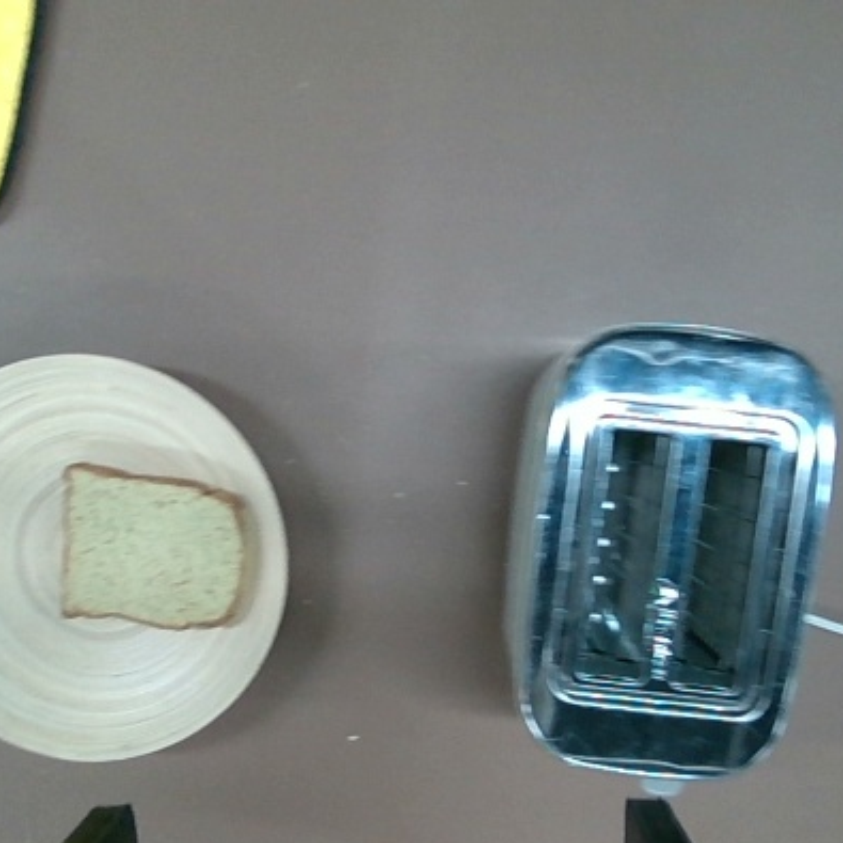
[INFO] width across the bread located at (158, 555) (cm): 14.1
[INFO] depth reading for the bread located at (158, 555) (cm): 60.1
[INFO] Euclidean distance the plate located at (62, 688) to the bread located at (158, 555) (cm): 13.9
